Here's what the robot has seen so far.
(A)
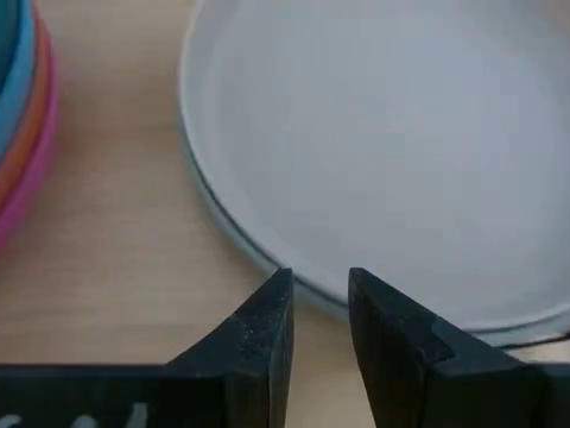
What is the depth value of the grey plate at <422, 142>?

17.4cm

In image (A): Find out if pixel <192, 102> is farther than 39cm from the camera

No

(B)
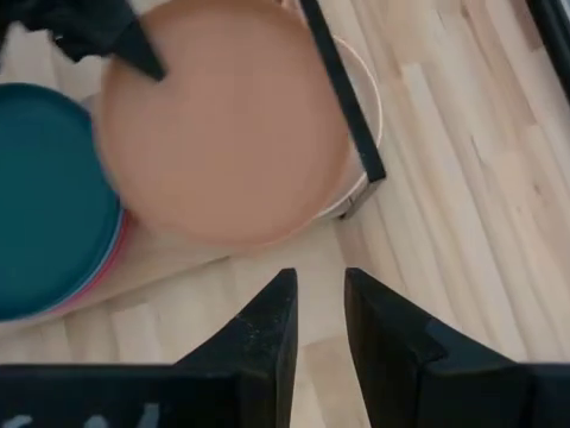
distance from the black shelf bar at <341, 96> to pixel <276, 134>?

6.7cm

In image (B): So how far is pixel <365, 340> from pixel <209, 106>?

23.2cm

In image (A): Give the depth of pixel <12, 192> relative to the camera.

12.1cm

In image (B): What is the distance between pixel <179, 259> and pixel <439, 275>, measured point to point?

25.3cm

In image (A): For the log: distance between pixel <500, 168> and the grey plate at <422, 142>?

3.7cm

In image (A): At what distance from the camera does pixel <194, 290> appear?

13.7cm

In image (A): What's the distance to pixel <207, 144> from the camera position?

15.6cm

